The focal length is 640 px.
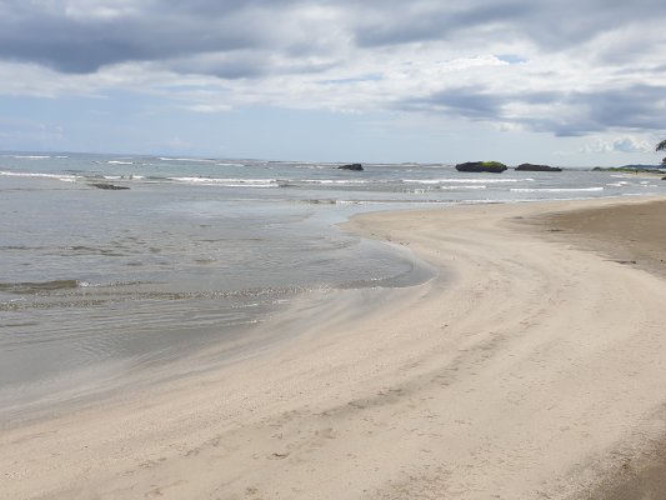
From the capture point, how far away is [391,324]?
8179 mm

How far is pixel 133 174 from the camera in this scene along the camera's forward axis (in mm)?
67753

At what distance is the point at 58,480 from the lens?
3971mm

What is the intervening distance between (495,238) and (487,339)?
10.9 m

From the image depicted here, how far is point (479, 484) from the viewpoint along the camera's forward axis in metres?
4.00

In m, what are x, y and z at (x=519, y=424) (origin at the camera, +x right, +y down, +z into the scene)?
(1.43, 1.34, 4.92)

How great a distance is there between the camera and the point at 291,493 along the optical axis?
3.87 m

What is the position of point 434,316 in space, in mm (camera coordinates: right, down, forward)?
(1347, 890, 8528)

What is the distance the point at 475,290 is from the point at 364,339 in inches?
138

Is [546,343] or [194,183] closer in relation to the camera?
[546,343]

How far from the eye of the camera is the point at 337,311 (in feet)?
29.6

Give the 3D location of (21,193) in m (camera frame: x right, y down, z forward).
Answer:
(-16.12, -2.94, 32.98)

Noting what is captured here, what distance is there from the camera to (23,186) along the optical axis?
3843 cm

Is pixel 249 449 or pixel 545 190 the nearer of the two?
pixel 249 449

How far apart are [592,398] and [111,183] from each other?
46169 mm

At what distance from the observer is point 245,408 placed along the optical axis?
205 inches

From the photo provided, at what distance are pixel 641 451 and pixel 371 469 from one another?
1925 millimetres

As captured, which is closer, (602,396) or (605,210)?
(602,396)

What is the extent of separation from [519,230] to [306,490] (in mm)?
17257

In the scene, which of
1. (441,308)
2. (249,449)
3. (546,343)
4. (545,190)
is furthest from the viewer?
(545,190)

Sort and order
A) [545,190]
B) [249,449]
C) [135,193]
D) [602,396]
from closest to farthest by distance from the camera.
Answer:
[249,449], [602,396], [135,193], [545,190]

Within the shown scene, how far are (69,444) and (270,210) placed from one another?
2265 cm

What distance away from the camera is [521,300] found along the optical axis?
371 inches
